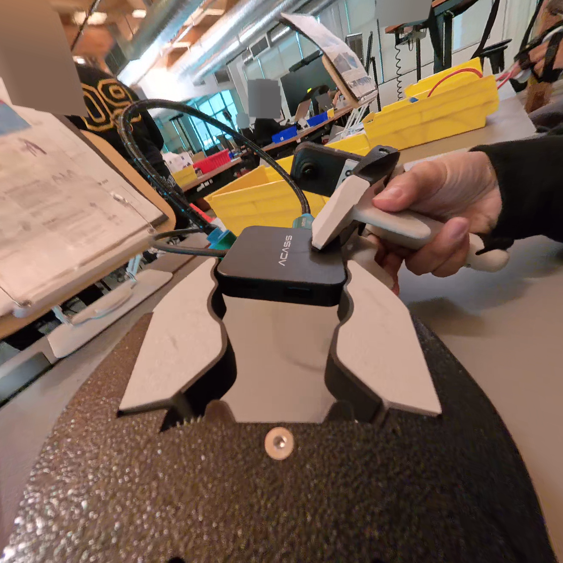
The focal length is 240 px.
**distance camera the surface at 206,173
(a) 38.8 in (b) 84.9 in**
(b) 84.9 in

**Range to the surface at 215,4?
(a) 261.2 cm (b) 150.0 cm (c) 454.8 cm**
(c) 454.8 cm

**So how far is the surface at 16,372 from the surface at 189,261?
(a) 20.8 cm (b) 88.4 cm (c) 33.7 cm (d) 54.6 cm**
(c) 33.7 cm

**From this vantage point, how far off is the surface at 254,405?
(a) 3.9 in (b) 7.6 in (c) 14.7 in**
(b) 7.6 in

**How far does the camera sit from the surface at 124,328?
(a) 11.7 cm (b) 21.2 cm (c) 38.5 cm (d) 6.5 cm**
(c) 38.5 cm

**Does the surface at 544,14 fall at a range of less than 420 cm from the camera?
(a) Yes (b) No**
(a) Yes

